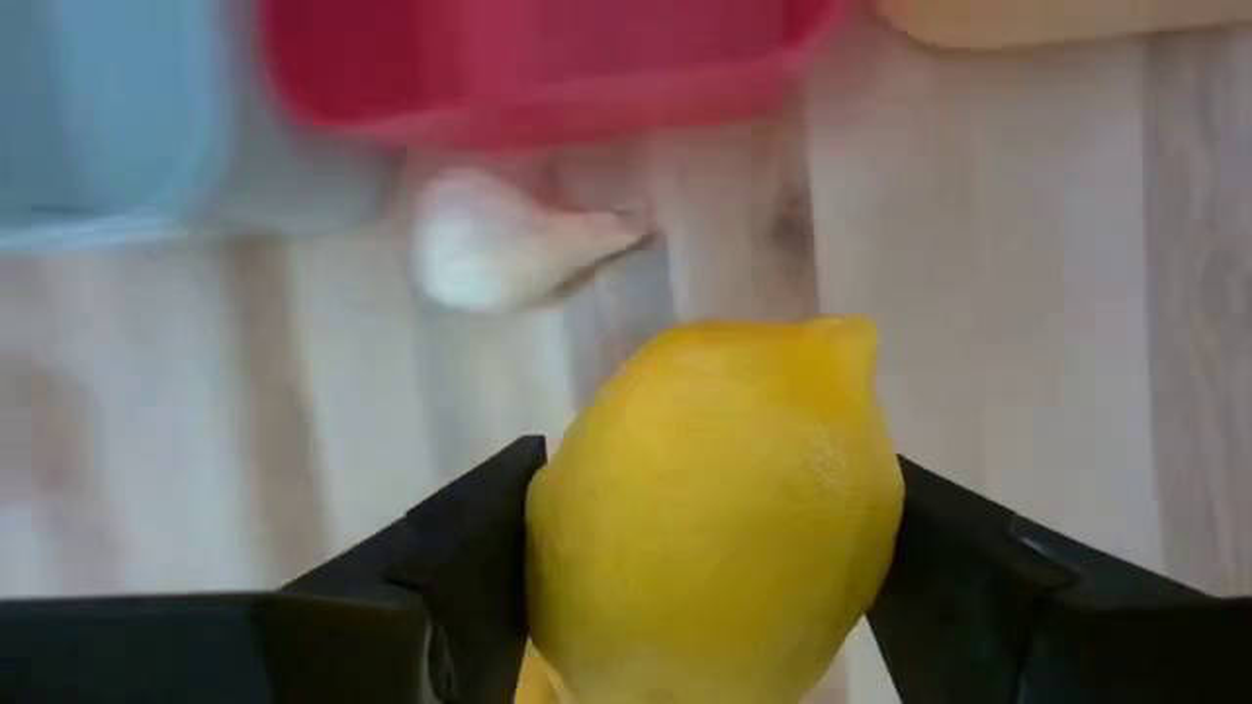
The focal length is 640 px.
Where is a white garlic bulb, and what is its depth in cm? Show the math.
Location: (513, 239)
Edges: (499, 312), (535, 202)
Size in pixels = √((535 − 499)² + (312 − 202)²) = 116 px
Real size ≈ 3.1 cm
Distance from the camera = focal length × real size ÷ size in pixels = 640 × 3.1 ÷ 116 = 17.1 cm
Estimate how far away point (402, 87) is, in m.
0.181
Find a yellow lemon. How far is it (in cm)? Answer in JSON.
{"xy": [715, 497], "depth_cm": 7.2}
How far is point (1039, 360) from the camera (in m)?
0.178
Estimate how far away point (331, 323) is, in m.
0.215
